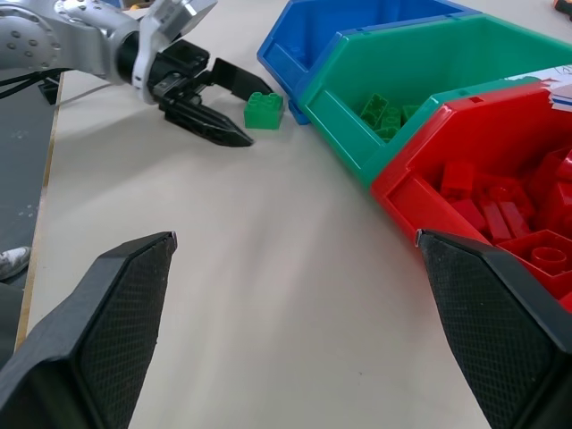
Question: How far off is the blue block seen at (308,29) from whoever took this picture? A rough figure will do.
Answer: 15 inches

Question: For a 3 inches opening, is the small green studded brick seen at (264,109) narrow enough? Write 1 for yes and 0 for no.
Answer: 1

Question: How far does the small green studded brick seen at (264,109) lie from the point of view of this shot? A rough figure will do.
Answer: 13 inches

